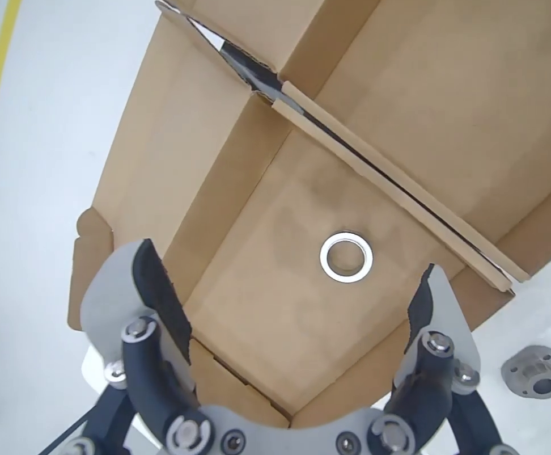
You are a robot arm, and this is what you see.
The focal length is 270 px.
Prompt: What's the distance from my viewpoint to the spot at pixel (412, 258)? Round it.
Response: 24cm

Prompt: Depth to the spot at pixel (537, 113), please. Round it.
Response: 19cm

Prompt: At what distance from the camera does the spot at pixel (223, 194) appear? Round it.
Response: 25cm

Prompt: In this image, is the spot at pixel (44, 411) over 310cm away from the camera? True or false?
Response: False

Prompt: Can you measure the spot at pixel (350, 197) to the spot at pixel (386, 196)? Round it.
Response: 3cm

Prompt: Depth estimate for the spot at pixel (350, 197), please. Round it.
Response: 25cm

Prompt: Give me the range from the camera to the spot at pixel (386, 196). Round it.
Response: 24cm

